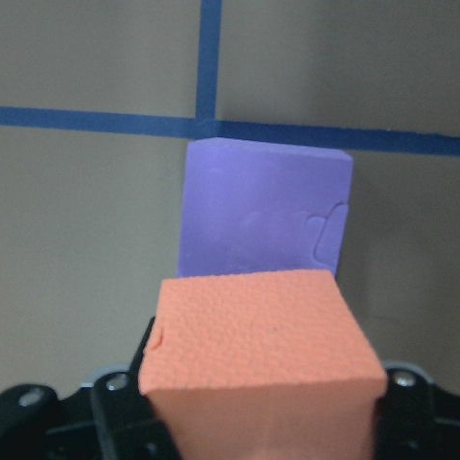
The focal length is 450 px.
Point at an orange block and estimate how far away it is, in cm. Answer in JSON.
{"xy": [261, 369], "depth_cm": 10.8}
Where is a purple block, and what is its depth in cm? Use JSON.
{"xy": [264, 210], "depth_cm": 16.1}
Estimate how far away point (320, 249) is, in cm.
16.0
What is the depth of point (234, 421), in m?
0.108
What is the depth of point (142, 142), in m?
0.227
